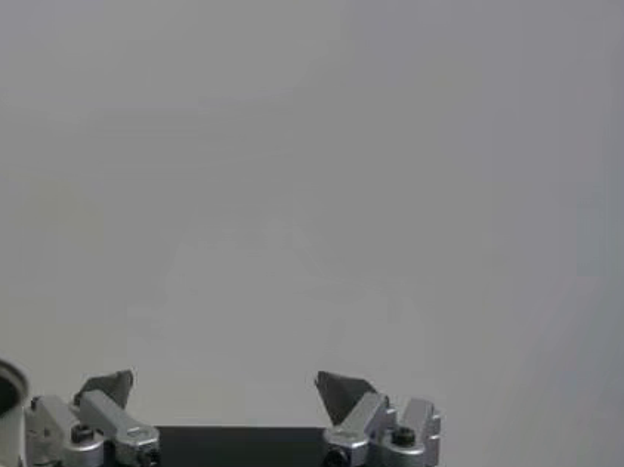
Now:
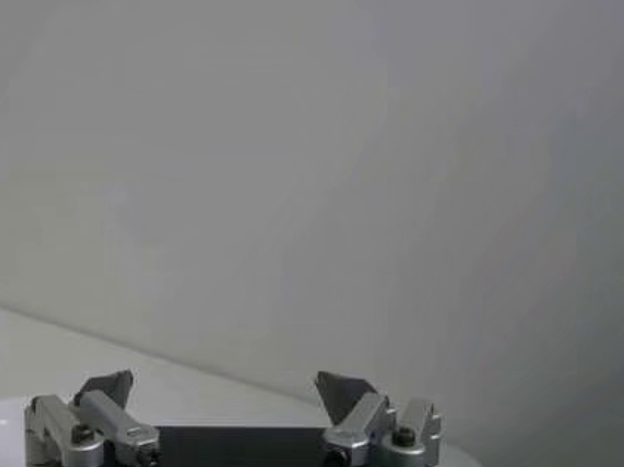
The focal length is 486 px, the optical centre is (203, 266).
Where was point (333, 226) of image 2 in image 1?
[509, 448]
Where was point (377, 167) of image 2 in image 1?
[553, 381]
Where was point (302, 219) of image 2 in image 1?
[469, 440]
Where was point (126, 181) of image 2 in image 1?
[265, 399]
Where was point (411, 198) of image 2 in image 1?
[607, 416]
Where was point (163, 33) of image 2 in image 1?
[288, 254]
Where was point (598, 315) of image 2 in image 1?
out of view
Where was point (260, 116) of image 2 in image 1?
[403, 330]
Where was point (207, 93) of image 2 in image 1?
[341, 310]
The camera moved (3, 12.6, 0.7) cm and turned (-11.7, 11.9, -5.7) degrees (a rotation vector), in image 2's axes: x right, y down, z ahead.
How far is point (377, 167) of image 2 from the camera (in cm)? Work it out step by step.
Same point in image 1: (553, 381)
Lens distortion: small
Without the rotation = (553, 381) rotated by (11.7, -11.9, 5.7) degrees = (404, 297)
Disparity in y = 297 − 167 = 130 px
Pixels from centre = 297 − 266 = 31 px
Depth = (focal length × move down − pixels from centre × move ahead) / disparity = (486 × 12.6 − 31 × 0.7) / 130 = (6123.6 − 21.7) / 130 = 6101.9 / 130 = 46.9 cm
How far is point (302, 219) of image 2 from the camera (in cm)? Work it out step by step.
Same point in image 1: (469, 440)
Lens distortion: small
Without the rotation = (469, 440) rotated by (11.7, -11.9, 5.7) degrees = (329, 342)
Disparity in y = 342 − 219 = 123 px
Pixels from centre = 342 − 266 = 76 px
Depth = (focal length × move down − pixels from centre × move ahead) / disparity = (486 × 12.6 − 76 × 0.7) / 123 = (6123.6 − 53.2) / 123 = 6070.4 / 123 = 49.4 cm
